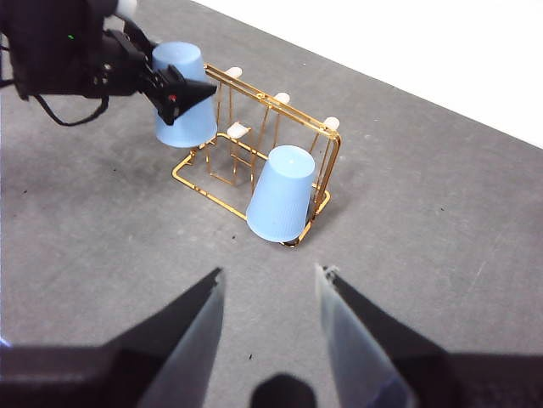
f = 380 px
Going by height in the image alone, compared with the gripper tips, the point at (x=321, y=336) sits lower.
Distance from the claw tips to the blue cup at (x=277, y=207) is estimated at 32.0 cm.
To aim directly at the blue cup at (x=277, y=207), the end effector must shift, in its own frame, down.
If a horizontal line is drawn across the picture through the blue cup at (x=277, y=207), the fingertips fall below it.
